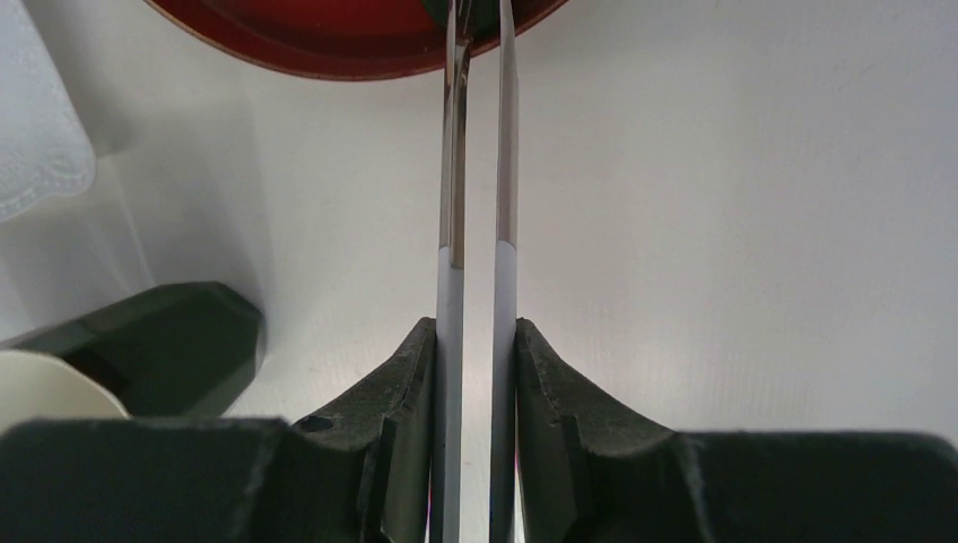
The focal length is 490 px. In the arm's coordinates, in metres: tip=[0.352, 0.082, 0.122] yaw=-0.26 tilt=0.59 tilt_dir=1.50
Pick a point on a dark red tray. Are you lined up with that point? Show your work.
Dark red tray: at (354, 40)
Where the gripper would land: (505, 236)
Error right in the picture: about -0.074 m
Error up in the picture: about 0.095 m
Picture right, in the arm's axes = (cos(yaw), sin(yaw)) = (cos(-0.26), sin(-0.26)) = (0.966, -0.257)
Picture up, in the arm's axes = (-sin(yaw), cos(yaw)) = (0.257, 0.966)
Move = error right * picture right + error up * picture up = -0.074 * (0.966, -0.257) + 0.095 * (0.257, 0.966) = (-0.047, 0.111) m
Target = tip + move = (0.352, 0.082) + (-0.047, 0.111) = (0.305, 0.193) m
Distance to move = sqrt((-0.047)^2 + 0.111^2) = 0.121 m
Lined up (within 0.02 m)? 0.121 >= 0.02, so no
